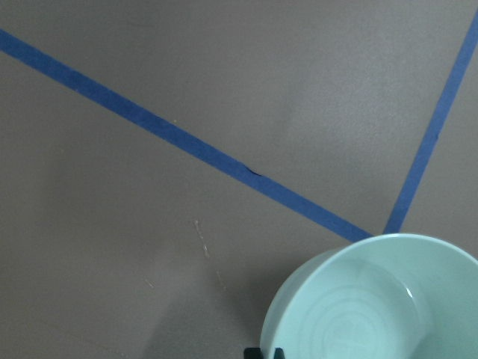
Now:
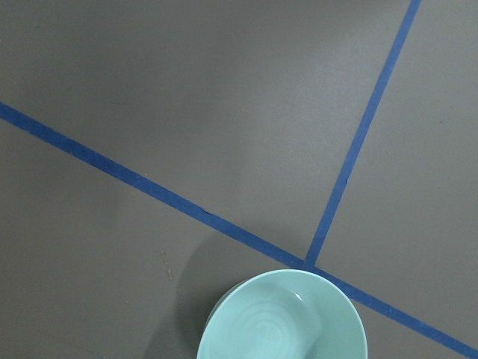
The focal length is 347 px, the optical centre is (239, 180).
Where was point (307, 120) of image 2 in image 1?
[387, 53]
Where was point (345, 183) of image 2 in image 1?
[436, 138]
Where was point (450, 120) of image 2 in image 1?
out of view
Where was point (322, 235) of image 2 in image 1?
[404, 207]
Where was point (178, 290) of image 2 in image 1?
[216, 272]
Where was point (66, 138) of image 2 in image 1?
[71, 70]
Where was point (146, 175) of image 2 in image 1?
[175, 121]
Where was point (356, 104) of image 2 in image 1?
[453, 32]
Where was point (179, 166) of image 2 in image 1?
[218, 110]
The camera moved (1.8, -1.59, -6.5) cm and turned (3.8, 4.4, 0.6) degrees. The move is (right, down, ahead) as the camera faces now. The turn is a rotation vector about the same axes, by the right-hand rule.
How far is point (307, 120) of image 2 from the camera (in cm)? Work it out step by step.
In image 1: (387, 53)
Lens distortion: small
With the camera's turn undone = (387, 53) rotated by (-3.8, -4.4, -0.6) degrees = (353, 80)
Disparity in x = 353 - 307 = 46 px
Pixels from centre = 353 - 239 = 114 px
Depth = (focal length * move right - pixels from centre * move ahead) / disparity = (347 * 1.8 - 114 * (-6.5)) / 46 = (624.6 - (-741)) / 46 = 1365.6 / 46 = 29.7 cm
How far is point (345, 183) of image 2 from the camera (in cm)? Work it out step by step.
In image 1: (436, 138)
Lens distortion: small
With the camera's turn undone = (436, 138) rotated by (-3.8, -4.4, -0.6) degrees = (401, 161)
Disparity in x = 401 - 345 = 56 px
Pixels from centre = 401 - 239 = 162 px
Depth = (focal length * move right - pixels from centre * move ahead) / disparity = (347 * 1.8 - 162 * (-6.5)) / 56 = (624.6 - (-1053)) / 56 = 1677.6 / 56 = 30.0 cm
